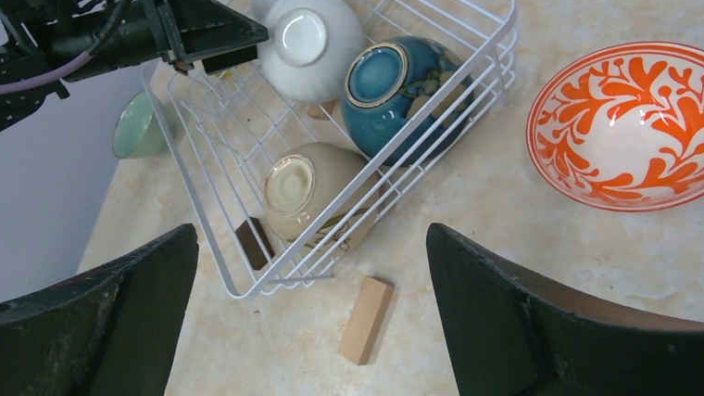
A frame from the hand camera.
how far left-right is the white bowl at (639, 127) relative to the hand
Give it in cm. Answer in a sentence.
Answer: That's 23.1 centimeters right.
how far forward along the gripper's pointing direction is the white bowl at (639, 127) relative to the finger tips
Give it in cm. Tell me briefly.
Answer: 12.8 centimeters ahead.
